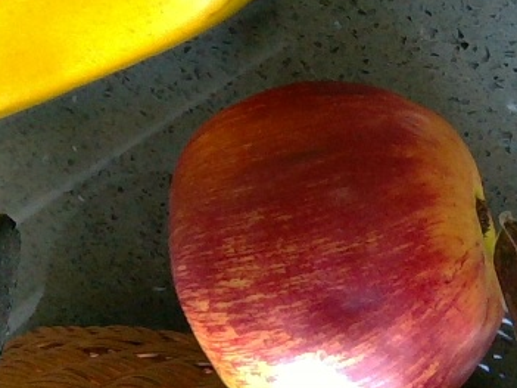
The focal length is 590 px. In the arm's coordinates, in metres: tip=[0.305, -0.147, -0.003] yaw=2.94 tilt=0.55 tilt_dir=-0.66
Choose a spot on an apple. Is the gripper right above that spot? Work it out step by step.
Apple: at (332, 247)
Spot straight below the gripper: (262, 223)
Gap right in the image ≈ 0.013 m
Gap up in the image ≈ -0.002 m
Image right, in the arm's axes = (cos(yaw), sin(yaw)) = (cos(2.94), sin(2.94)) = (-0.980, 0.200)
Image up, in the arm's axes = (-sin(yaw), cos(yaw)) = (-0.200, -0.980)
Move = gap right * image right + gap up * image up = 0.013 * (-0.980, 0.200) + (-0.002) * (-0.200, -0.980) = (-0.012, 0.005) m
Goal = tip + move = (0.305, -0.147) + (-0.012, 0.005) = (0.293, -0.142) m
Length of the move = sqrt((-0.012)^2 + 0.005^2) = 0.013 m
Lined up (within 0.02 m)? 0.013 < 0.02, so yes
